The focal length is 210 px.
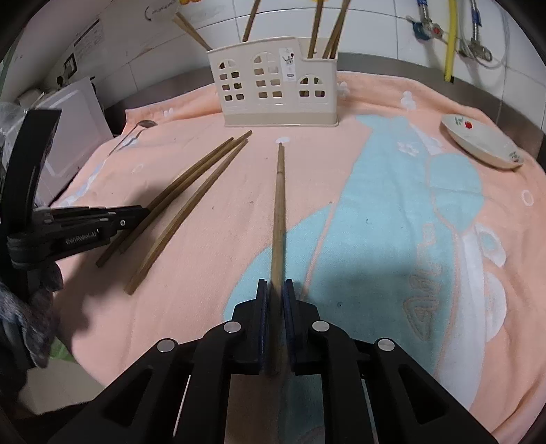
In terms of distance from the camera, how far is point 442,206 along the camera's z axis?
15.4 centimetres

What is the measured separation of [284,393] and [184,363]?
57 millimetres

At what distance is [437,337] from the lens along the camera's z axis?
85mm

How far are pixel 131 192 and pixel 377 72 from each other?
0.476 m

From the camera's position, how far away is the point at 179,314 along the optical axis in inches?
4.77

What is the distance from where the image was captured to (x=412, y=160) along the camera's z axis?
0.701ft

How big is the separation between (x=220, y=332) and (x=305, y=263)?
8.0cm

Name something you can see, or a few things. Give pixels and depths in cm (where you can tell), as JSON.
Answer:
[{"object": "towel", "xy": [360, 169], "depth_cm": 20.6}, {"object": "utensil holder", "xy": [273, 87], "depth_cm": 26.6}, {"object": "dish", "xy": [481, 145]}]

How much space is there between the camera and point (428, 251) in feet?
0.418

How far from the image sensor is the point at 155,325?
116 mm

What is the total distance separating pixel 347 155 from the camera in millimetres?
229

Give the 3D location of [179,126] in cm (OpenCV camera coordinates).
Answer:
(-20.0, -20.9, 39.8)

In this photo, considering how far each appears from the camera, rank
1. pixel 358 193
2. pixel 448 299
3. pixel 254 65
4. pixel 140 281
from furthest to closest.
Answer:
1. pixel 254 65
2. pixel 358 193
3. pixel 140 281
4. pixel 448 299

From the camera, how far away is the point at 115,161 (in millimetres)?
321

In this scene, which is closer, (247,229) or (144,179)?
(247,229)

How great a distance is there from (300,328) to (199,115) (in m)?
0.477

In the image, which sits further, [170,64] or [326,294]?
[170,64]

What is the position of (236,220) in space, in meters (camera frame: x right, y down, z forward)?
(-0.030, -0.001, 0.174)
